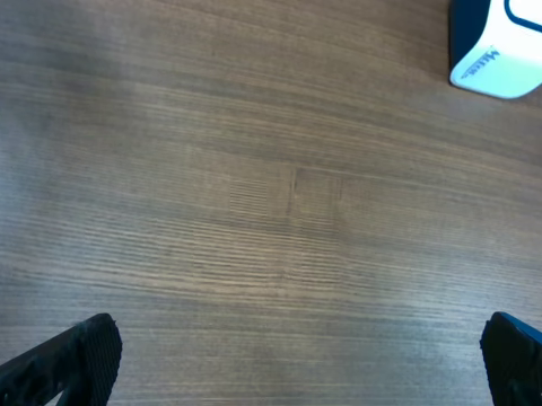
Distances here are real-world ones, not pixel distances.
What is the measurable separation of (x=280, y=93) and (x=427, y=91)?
0.448 feet

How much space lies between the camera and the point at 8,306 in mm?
216

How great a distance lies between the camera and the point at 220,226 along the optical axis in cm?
25.1

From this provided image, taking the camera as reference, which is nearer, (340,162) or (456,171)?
(340,162)

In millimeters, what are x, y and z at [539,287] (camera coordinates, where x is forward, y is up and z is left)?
(300, -74, -236)

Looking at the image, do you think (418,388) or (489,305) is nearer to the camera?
(418,388)

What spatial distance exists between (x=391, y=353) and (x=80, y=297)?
0.21m

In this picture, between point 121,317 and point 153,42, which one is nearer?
point 121,317

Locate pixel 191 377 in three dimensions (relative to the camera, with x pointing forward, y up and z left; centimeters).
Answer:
(22.8, -10.7, 4.8)

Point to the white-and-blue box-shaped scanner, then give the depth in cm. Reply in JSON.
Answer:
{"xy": [512, 45], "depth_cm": 27.4}

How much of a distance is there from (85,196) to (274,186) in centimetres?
12.1

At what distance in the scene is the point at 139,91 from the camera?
0.846 feet

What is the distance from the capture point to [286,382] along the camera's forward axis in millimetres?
239

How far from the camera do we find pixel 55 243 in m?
0.23

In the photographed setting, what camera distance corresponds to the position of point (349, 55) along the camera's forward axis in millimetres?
303

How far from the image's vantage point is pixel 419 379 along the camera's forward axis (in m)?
0.26

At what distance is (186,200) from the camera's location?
0.819 feet

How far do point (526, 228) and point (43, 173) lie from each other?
378mm
